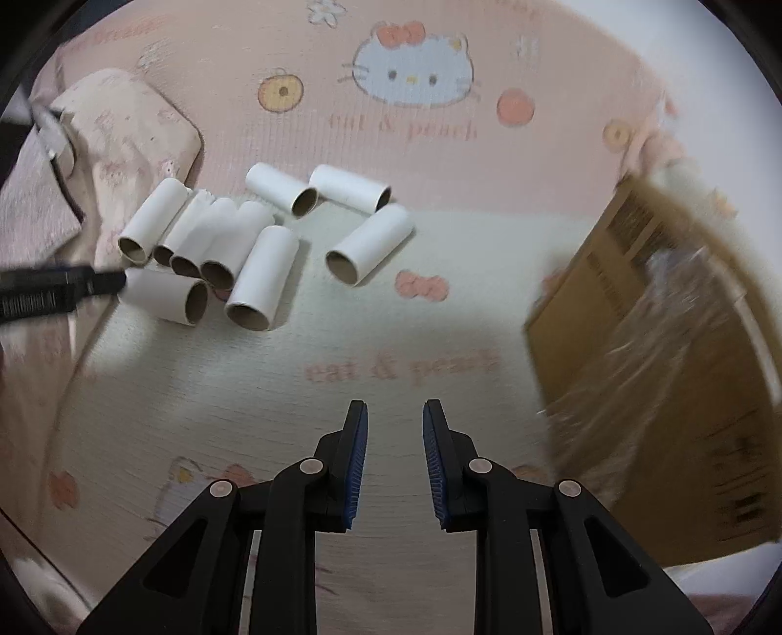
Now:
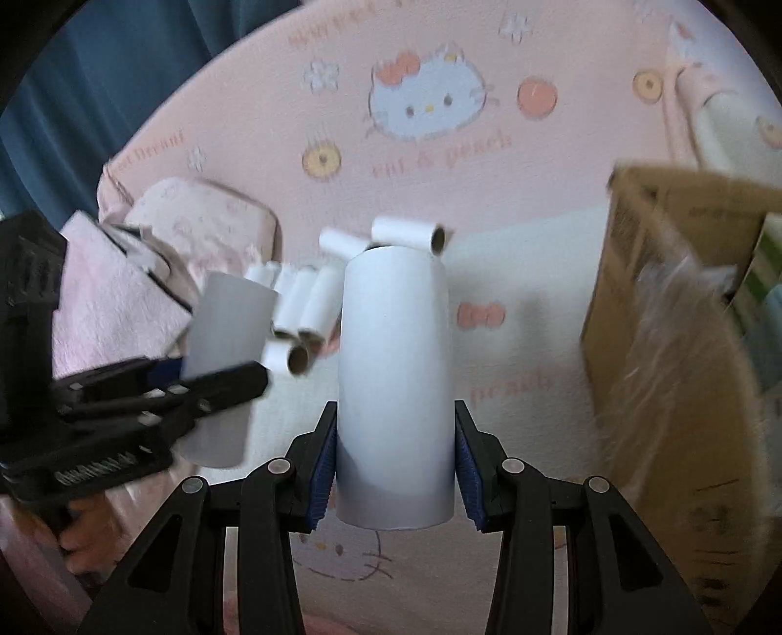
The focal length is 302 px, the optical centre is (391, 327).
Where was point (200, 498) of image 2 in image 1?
on the gripper
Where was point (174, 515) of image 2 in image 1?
on the gripper
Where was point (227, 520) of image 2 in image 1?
on the gripper
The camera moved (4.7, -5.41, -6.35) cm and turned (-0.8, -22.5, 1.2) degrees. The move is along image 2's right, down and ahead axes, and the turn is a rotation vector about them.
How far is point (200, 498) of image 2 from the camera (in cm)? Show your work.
In image 1: it moves with the camera, so can't triangulate
Estimated depth ≈ 5.6 cm
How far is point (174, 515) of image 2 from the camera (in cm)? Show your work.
In image 1: it moves with the camera, so can't triangulate
Estimated depth ≈ 4.8 cm
